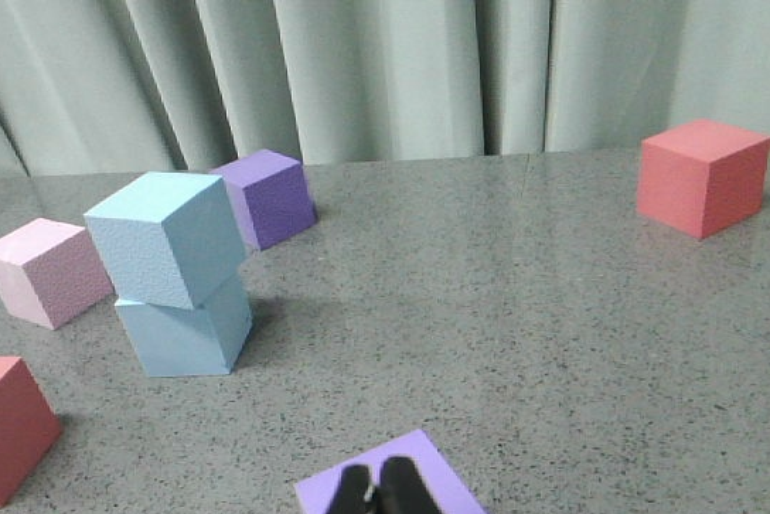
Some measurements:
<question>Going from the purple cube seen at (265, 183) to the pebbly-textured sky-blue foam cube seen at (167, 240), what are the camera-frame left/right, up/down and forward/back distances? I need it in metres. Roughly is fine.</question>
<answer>0.03 metres to the left; 0.07 metres down; 0.19 metres back</answer>
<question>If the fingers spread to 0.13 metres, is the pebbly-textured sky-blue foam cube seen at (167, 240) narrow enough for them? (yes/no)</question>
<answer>yes</answer>
